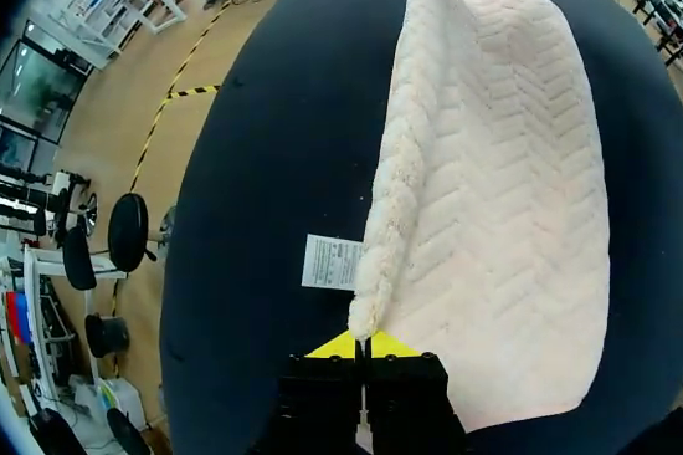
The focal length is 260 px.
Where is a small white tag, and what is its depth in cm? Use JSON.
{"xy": [330, 256], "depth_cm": 16.8}
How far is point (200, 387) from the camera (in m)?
0.171
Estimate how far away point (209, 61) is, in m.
1.190
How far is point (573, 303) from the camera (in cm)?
14.1
